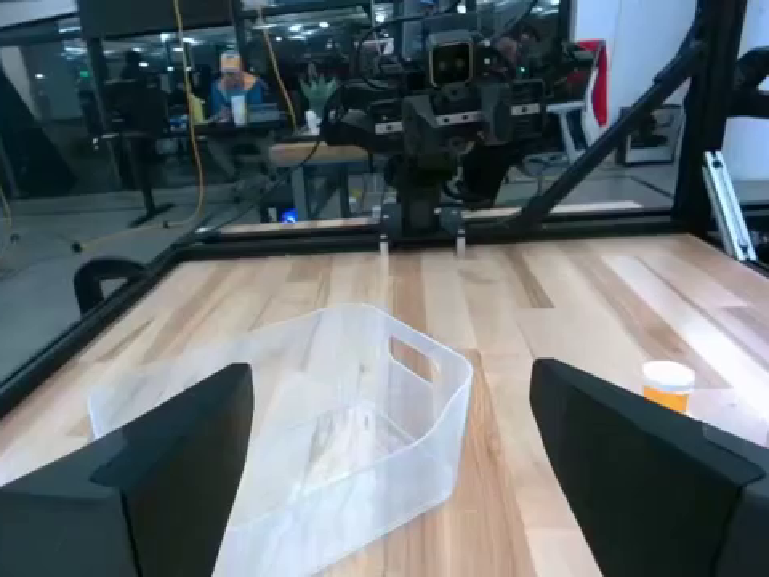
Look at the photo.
Query: Tool tip moves 300 millimeters along its heading. Still short of the pale round cap seen at x=668, y=375 afterwards? Reply YES or NO.
Result: NO
Query: sideways offset the pale round cap seen at x=668, y=375 vs gripper
(Unit: mm) Digits only. Use signs: + is right.
Result: 177
